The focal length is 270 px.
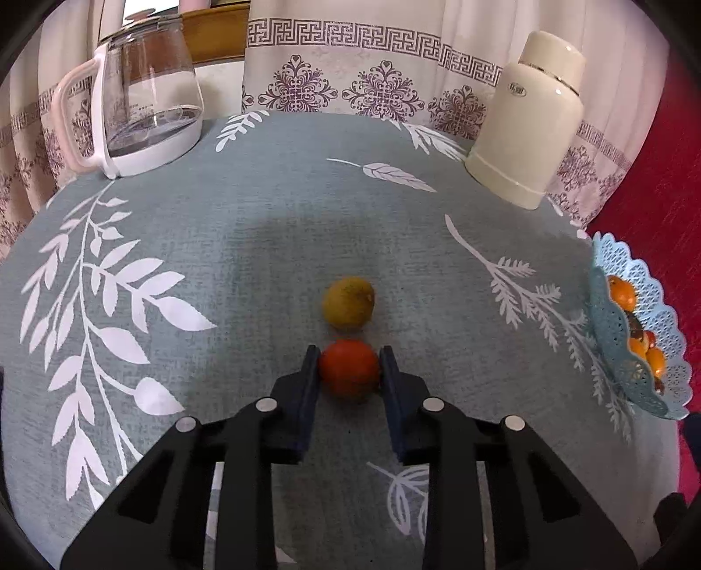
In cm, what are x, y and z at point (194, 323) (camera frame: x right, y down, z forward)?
(-8.3, 1.9, 12.8)

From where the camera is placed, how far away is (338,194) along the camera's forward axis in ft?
0.711

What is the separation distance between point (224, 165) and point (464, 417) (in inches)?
11.03

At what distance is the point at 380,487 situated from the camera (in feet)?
0.304

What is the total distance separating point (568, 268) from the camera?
0.720 feet

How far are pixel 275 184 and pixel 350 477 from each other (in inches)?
8.60

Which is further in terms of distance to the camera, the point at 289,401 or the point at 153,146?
the point at 153,146

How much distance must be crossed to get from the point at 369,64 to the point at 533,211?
1.185 feet

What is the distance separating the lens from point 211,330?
12.8 centimetres

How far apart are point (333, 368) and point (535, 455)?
0.083 metres

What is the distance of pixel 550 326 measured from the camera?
0.163 meters

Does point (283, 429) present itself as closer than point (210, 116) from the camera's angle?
Yes

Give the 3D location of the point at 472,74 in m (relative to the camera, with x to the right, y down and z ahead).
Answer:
(0.248, -0.426, 0.369)

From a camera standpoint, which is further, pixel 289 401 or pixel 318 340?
pixel 318 340

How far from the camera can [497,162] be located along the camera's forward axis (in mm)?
277

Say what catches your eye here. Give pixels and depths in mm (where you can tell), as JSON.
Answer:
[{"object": "worktop", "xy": [246, 263], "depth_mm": 159}, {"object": "yellow-green fruit", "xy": [348, 301], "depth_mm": 129}, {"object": "small red-orange fruit", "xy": [349, 367], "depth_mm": 106}, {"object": "glass kettle", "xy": [145, 97]}, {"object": "small dark logo", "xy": [517, 91], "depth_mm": 204}]

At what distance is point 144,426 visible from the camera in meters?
0.088

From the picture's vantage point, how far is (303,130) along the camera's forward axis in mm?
306
